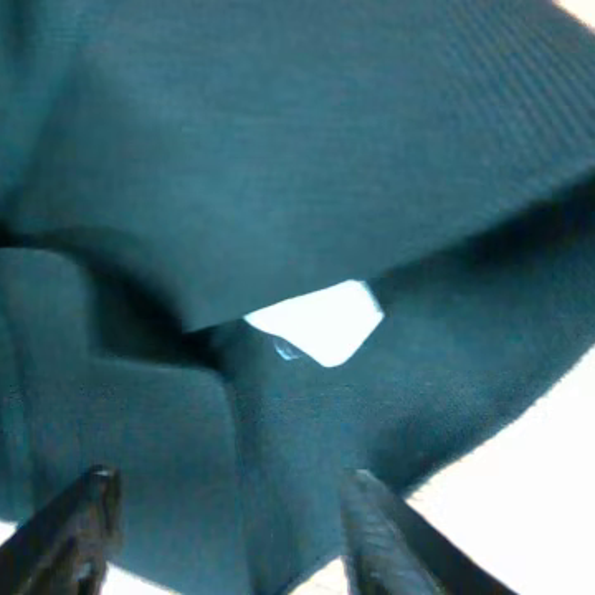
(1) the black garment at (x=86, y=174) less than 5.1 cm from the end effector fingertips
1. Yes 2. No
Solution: 2
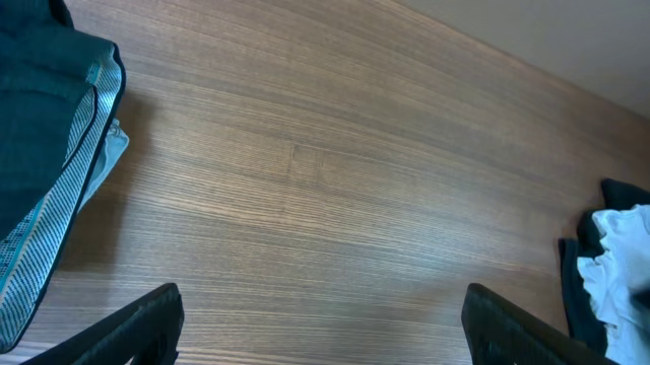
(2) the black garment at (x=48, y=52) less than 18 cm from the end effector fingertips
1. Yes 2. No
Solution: 2
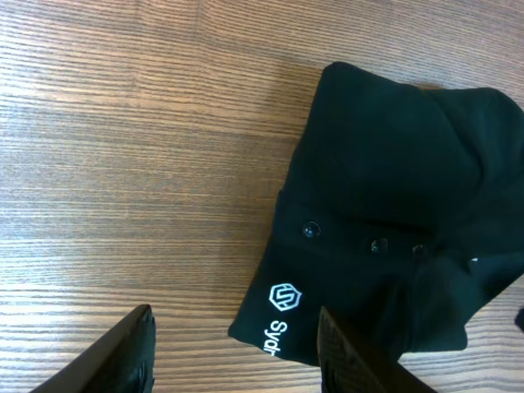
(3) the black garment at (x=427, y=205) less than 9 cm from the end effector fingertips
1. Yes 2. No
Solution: 2
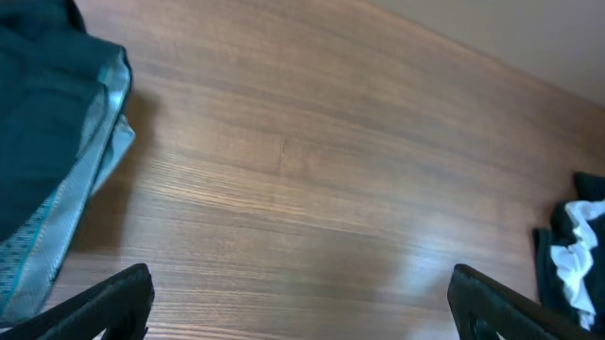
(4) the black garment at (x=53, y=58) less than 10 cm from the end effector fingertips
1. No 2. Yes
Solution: 1
